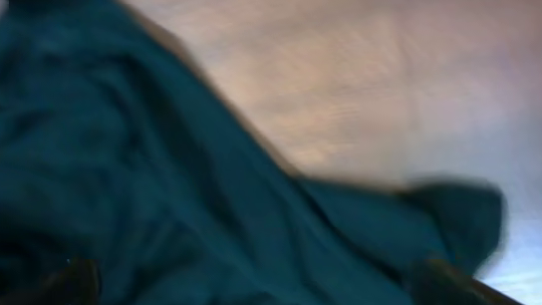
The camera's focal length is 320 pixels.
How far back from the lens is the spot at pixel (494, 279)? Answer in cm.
It's 25.1 centimetres away.
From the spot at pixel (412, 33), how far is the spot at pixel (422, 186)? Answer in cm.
Close to 11.8 centimetres.
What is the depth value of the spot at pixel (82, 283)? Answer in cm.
Close to 8.4 centimetres.
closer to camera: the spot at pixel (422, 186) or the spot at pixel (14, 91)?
The spot at pixel (422, 186) sits closer.
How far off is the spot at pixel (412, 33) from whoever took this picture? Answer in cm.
Roughly 24.9 centimetres.
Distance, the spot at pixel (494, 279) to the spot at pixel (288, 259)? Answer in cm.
Looks like 15.8 centimetres.
